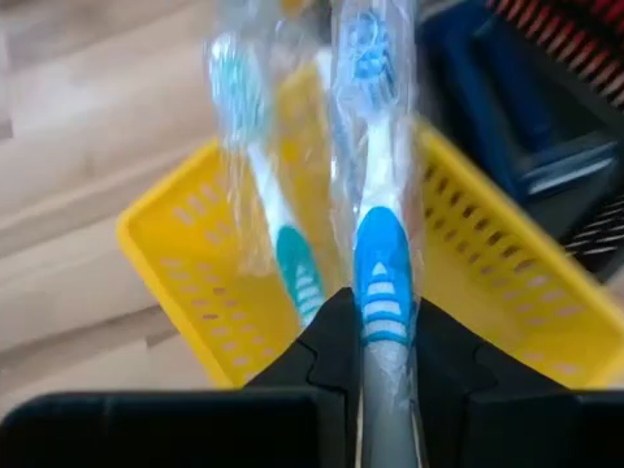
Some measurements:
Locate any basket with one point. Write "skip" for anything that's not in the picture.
(492, 265)
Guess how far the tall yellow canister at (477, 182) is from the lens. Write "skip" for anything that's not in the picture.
skip
